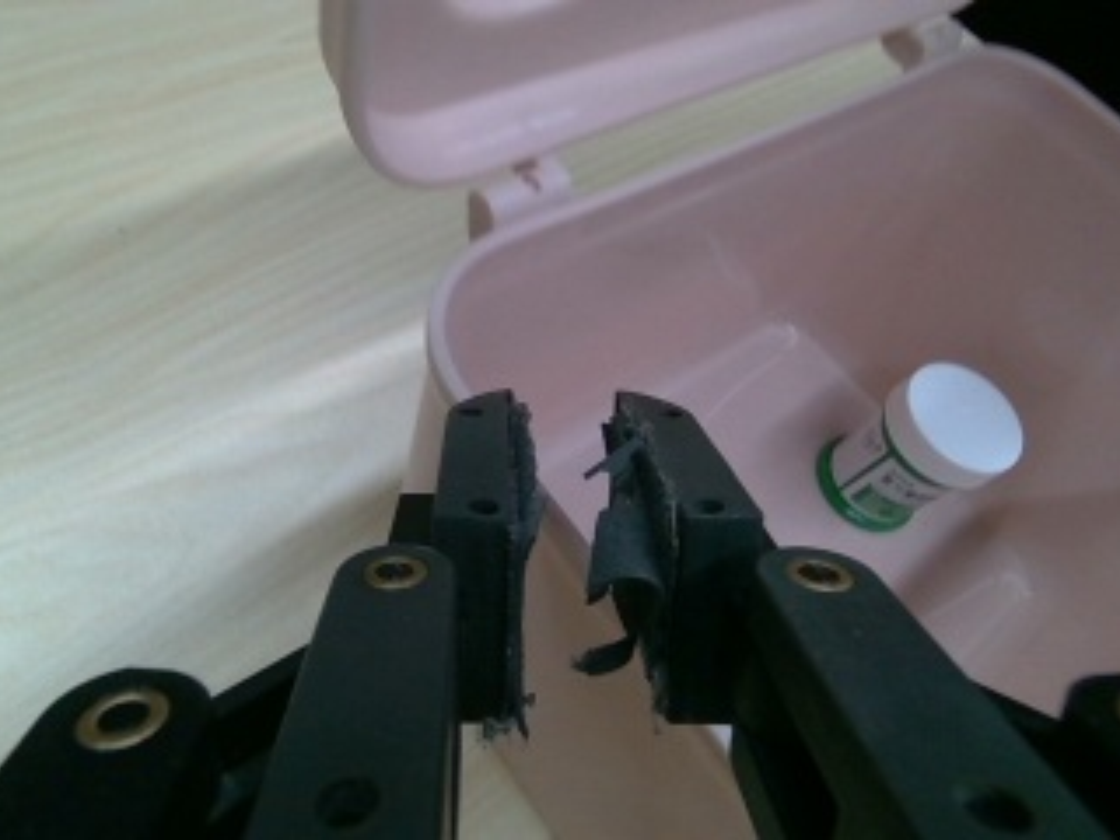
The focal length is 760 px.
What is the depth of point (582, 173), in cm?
34.6
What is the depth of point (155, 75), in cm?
31.8
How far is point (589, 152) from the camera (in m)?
0.35
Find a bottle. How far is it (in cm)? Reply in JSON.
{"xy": [939, 439], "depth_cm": 23.2}
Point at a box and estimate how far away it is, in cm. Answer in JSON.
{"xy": [957, 222], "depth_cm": 25.3}
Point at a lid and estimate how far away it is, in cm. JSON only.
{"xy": [477, 78], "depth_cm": 14.0}
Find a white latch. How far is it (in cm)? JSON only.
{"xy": [533, 187], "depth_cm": 14.1}
